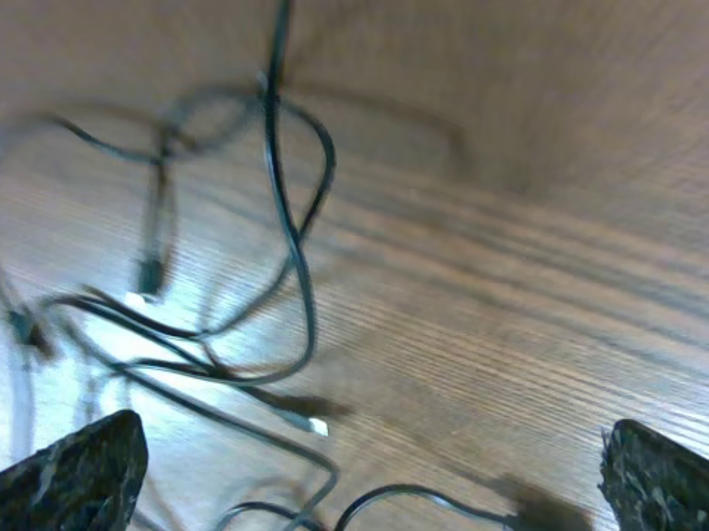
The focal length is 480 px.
The depth at the plug at [316, 428] is 0.207 meters.
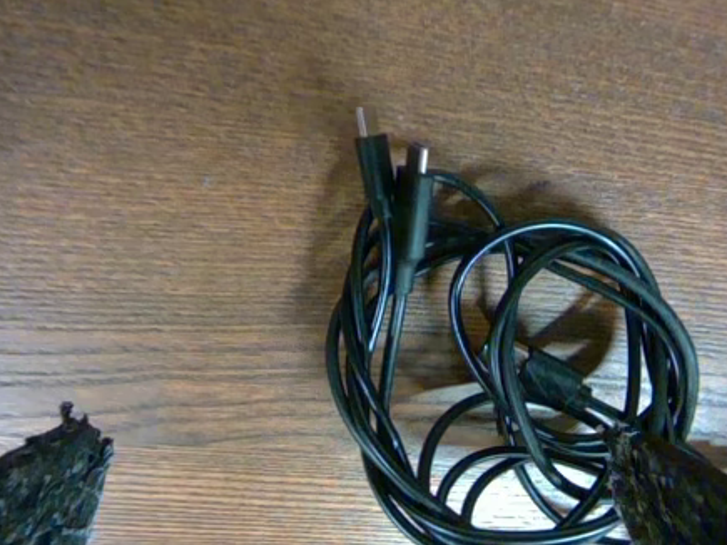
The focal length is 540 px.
The depth at pixel [216, 72] is 0.148 meters.
